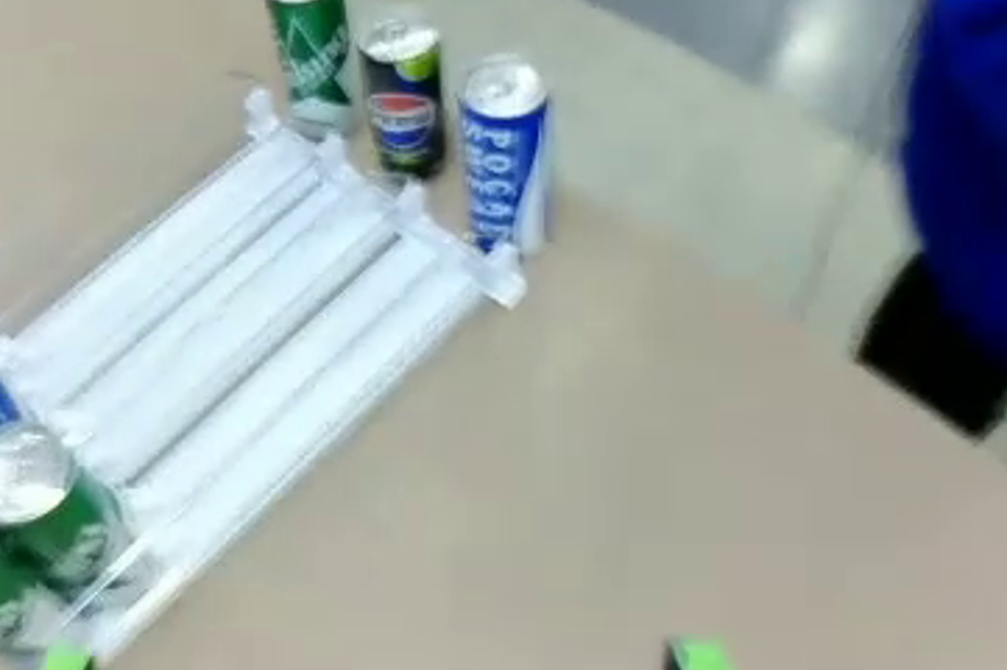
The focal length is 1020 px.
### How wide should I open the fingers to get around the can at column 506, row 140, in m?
About 0.048 metres.

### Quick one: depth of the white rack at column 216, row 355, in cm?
About 62.3 centimetres.

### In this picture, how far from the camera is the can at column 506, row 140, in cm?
About 55.7 centimetres.

